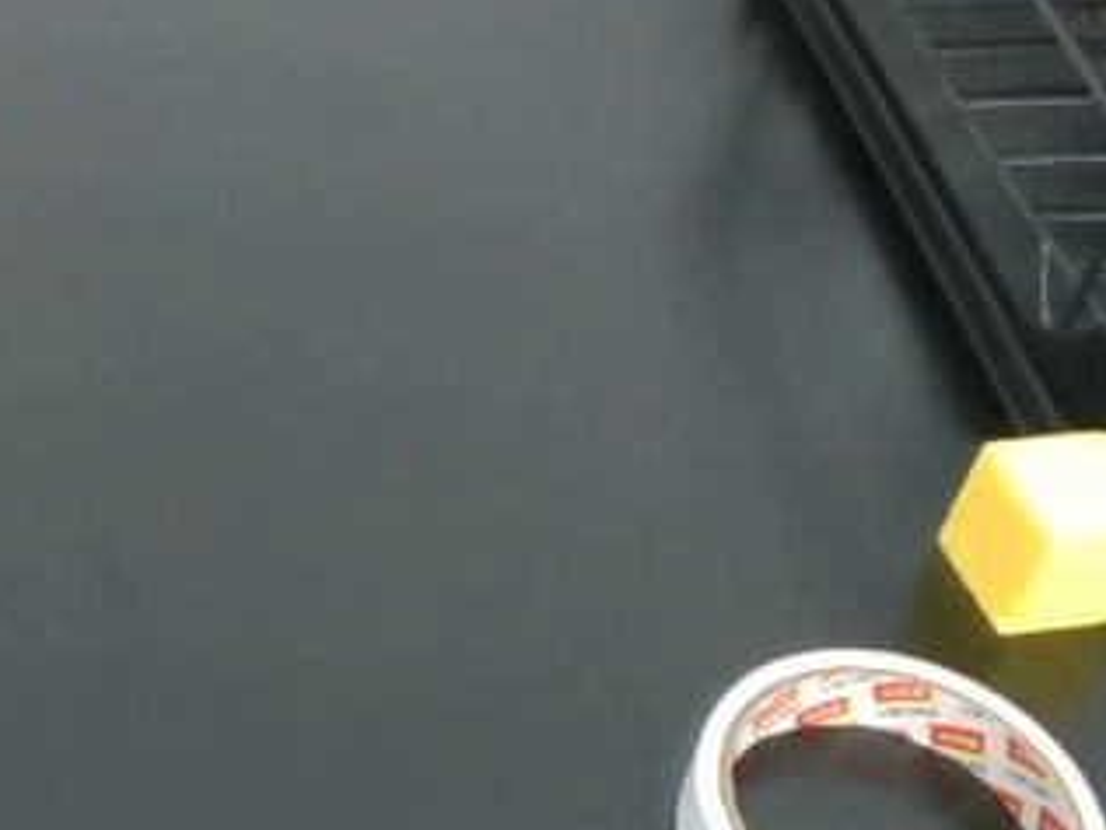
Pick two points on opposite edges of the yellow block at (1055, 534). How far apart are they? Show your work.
Actual span ≈ 4.9 cm
Edges: (1045, 435), (1066, 627)
Span in the image = √((1066 − 1045)² + (627 − 435)²) = 193 px
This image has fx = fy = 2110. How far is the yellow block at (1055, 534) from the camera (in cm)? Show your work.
Distance from the camera = focal length × actual span ÷ span in the image = 2110 × 4.9 ÷ 193 = 53.6 cm
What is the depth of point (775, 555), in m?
0.55
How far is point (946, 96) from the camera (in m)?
0.67
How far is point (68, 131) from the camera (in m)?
0.64
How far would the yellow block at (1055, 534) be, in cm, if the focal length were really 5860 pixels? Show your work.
Distance from the camera = focal length × actual span ÷ span in the image = 5860 × 4.9 ÷ 193 = 148.8 cm
